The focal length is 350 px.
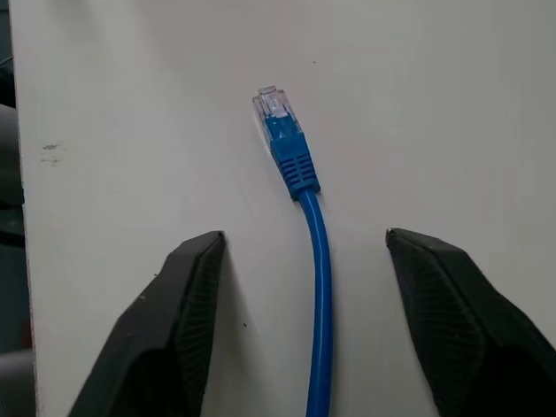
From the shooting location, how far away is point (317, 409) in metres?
0.08

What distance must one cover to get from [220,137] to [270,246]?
45 millimetres

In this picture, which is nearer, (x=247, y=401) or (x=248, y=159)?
(x=247, y=401)

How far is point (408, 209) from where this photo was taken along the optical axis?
0.11 metres

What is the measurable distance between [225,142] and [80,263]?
0.198 ft

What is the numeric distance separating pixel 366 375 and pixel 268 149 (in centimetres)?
7.6

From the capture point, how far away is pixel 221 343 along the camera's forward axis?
0.09 metres

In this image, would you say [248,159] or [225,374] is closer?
[225,374]

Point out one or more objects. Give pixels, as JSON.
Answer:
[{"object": "thin bright blue ethernet cable", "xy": [319, 289]}, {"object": "small clear plastic plug", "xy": [272, 106]}]

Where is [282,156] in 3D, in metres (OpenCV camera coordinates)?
(0.002, -0.017, 0.112)

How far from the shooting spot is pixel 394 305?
0.10 m

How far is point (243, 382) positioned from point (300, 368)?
15mm

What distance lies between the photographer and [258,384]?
89 millimetres

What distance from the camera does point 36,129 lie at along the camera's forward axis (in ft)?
0.42

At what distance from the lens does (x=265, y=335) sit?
9.3 centimetres

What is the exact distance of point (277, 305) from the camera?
0.317 ft

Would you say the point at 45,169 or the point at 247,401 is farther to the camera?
the point at 45,169

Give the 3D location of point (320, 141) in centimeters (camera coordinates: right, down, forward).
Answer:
(1.5, -2.4, 12.2)
